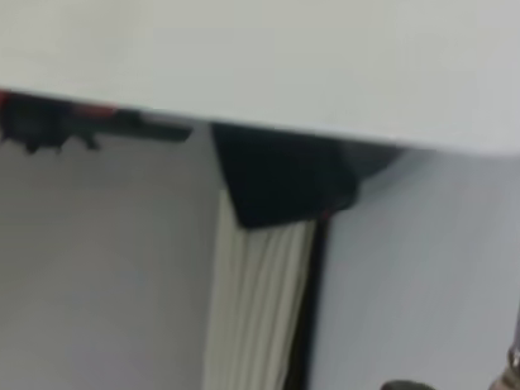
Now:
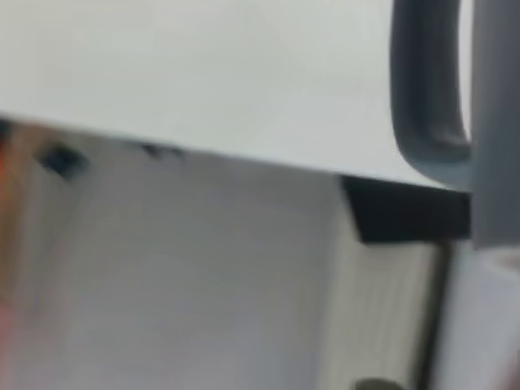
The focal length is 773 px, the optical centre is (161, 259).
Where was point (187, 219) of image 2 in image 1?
[69, 214]
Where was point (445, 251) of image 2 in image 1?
[321, 227]
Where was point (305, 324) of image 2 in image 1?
[192, 315]
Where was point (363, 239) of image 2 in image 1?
[243, 225]
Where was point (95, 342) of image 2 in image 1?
out of view
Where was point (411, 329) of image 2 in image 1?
[293, 306]
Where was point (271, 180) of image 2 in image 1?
[151, 172]
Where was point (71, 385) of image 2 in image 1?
out of view
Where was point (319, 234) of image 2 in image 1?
[201, 224]
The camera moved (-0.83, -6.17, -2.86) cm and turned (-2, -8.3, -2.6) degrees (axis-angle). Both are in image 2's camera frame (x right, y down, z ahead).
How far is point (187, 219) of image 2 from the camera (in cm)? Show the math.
In image 1: (69, 214)
Lens distortion: small
Without the rotation = (69, 214) rotated by (2, 8.3, 2.6) degrees = (184, 186)
Disparity in y = 186 - 219 = -33 px
Pixels from centre = 186 - 259 = -73 px
Depth = (focal length × move down - pixels from centre × move ahead) / disparity = (773 × (-6.17) - (-73) × (-2.86)) / (-33) = (-4769.41 - 208.78) / (-33) = -4978.19 / (-33) = 150.9 cm
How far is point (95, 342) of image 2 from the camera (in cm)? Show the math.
In image 1: out of view, so can't triangulate
Depth ≈ 152.3 cm
